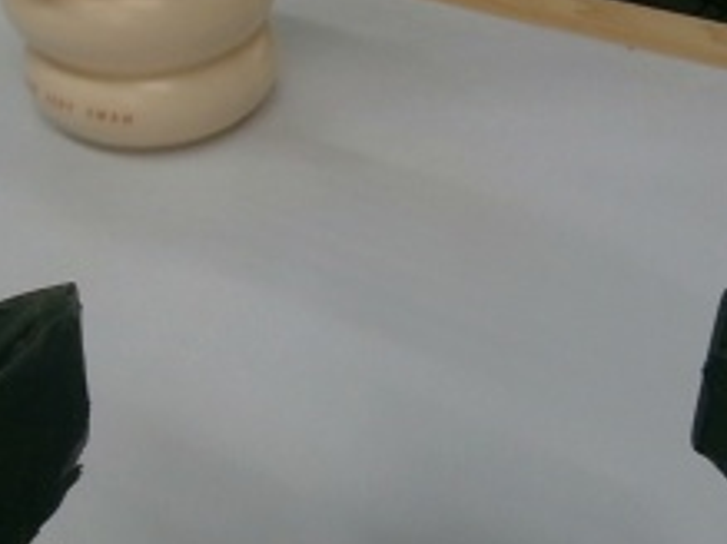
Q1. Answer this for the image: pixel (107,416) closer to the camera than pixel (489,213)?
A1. yes

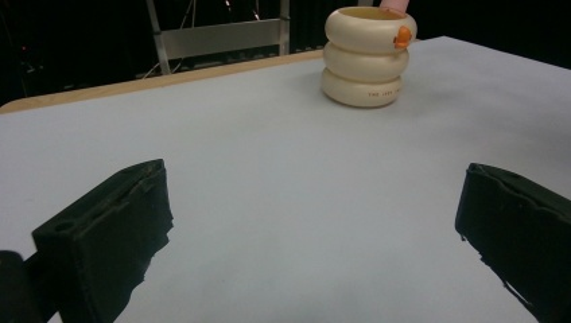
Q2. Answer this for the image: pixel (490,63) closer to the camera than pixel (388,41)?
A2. no

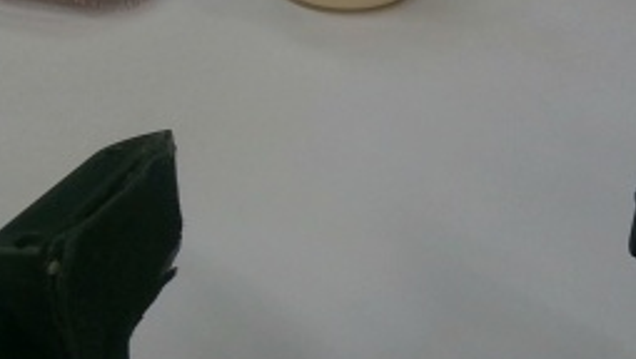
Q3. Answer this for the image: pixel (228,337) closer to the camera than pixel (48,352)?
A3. no

